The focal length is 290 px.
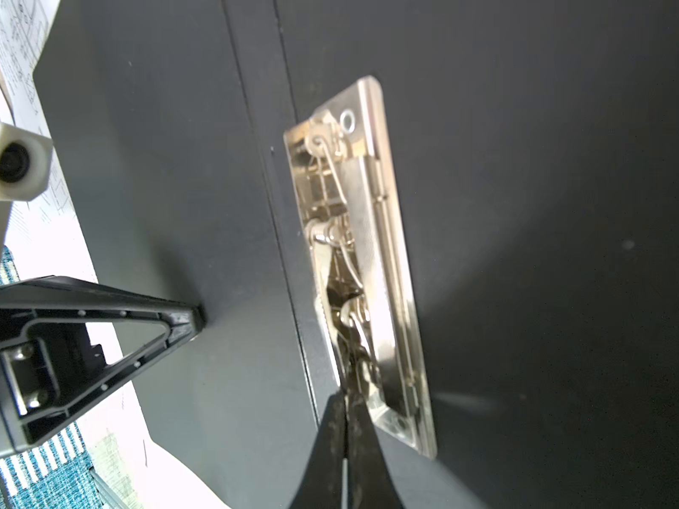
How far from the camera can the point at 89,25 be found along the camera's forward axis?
0.490 feet

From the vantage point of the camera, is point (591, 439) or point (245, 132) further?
point (245, 132)

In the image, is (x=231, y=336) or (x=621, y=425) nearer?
(x=621, y=425)

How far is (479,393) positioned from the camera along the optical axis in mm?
82

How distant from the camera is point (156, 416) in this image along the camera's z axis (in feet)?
0.851

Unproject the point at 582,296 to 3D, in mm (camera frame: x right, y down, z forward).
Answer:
(52, 8, 60)

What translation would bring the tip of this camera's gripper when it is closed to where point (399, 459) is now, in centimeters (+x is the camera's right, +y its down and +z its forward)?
(2.1, 2.1, 1.1)

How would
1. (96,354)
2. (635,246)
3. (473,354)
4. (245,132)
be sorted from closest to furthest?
(635,246) < (473,354) < (245,132) < (96,354)

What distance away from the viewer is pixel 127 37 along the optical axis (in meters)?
0.130

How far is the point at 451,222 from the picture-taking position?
0.072 metres

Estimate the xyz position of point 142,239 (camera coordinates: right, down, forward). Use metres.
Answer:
(-0.119, -0.008, 0.176)

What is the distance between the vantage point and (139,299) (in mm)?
154

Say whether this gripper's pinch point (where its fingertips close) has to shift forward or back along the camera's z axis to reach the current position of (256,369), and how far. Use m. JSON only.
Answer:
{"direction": "forward", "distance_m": 0.047}

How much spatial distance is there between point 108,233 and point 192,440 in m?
0.157

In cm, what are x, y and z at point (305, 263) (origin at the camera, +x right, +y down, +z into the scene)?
(-1.2, 0.3, 10.5)

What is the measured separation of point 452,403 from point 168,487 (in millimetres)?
347

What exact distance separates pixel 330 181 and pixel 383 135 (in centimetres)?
2.1

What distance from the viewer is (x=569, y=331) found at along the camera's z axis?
6.4cm

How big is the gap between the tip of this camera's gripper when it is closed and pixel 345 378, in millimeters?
13

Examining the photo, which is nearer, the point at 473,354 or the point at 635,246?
the point at 635,246

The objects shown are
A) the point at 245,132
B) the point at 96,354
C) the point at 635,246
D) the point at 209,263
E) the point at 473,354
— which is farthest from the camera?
the point at 96,354

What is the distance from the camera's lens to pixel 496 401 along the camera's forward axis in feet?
0.260

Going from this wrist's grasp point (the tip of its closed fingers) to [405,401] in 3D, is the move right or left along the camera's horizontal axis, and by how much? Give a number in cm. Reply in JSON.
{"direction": "right", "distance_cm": 2.0}

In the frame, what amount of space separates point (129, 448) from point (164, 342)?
0.305 metres

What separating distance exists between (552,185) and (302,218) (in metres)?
0.070

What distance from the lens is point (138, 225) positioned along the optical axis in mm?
173

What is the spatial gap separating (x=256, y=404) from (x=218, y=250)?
3.09 inches
